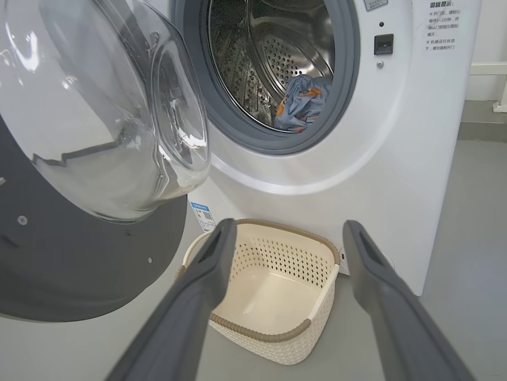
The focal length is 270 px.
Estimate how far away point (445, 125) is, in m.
0.313
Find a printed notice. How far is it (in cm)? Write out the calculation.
Pixel: (441, 37)
Opposite edges: (426, 25), (458, 28)
Apparent size = √((458 − 426)² + (28 − 25)²) = 32 px
Actual size ≈ 3.0 cm
Distance from the camera = focal length × actual size ÷ apparent size = 270 × 3.0 ÷ 32 = 25.3 cm
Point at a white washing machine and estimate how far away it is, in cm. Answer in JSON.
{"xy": [380, 37], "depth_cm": 30.9}
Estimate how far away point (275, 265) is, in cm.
61.7
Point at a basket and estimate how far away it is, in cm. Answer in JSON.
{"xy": [270, 314], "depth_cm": 54.1}
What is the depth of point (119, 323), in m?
0.581
